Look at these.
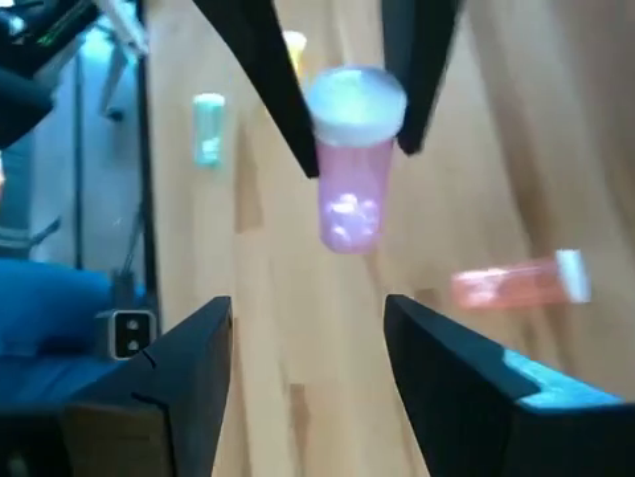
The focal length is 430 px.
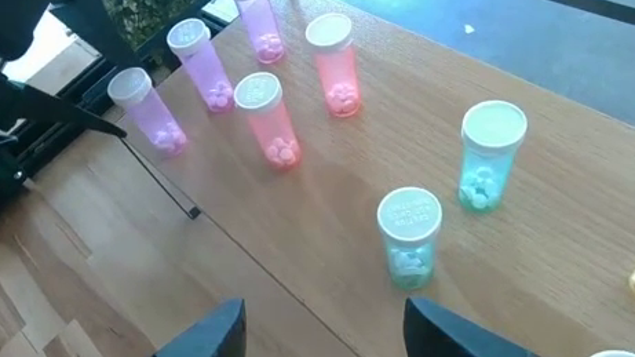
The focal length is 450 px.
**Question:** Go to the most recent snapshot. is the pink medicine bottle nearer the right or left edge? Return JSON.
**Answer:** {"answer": "left"}

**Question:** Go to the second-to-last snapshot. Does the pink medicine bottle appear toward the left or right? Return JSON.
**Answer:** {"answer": "right"}

